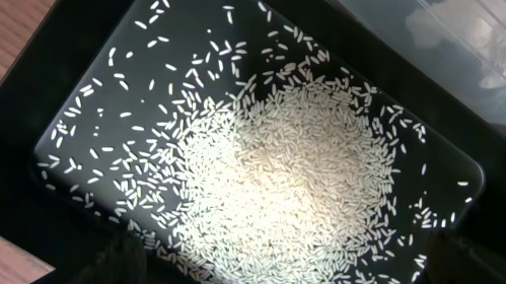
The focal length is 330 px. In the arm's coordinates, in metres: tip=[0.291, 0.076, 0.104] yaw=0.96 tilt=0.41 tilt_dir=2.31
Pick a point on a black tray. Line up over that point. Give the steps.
Black tray: at (2, 200)
Where the gripper would land: (265, 174)
Offset right in the image ≈ -0.140 m
Offset up in the image ≈ -0.009 m
Image right, in the arm's axes = (cos(yaw), sin(yaw)) = (cos(0.96), sin(0.96)) = (0.574, 0.819)
Image up, in the arm's axes = (-sin(yaw), cos(yaw)) = (-0.819, 0.574)
Move = offset right × image right + offset up × image up = -0.140 × (0.574, 0.819) + (-0.009) × (-0.819, 0.574) = (-0.073, -0.120) m
Goal = tip + move = (0.291, 0.076) + (-0.073, -0.120) = (0.218, -0.044) m
Length of the move = √((-0.073)² + (-0.120)²) = 0.140 m
Lined up before moving (within 0.02 m)? 0.140 ≥ 0.02, so no
